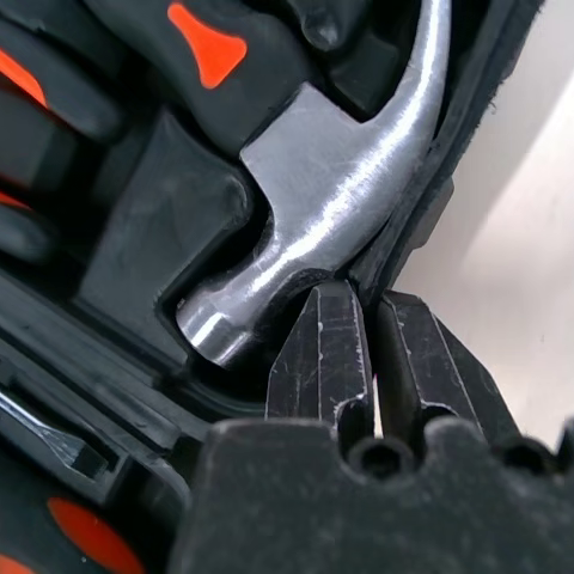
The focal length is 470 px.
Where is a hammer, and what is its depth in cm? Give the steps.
Location: (333, 173)
Endpoints: (179, 329), (449, 44)
Size in pixels = √((449 - 179)² + (329 - 44)²) = 393 px
Real size ≈ 8.8 cm
Depth = focal length · real size / size in pixels = 470 · 8.8 / 393 = 10.5 cm
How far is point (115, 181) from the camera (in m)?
0.128
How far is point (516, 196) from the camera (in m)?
0.126
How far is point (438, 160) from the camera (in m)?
0.097
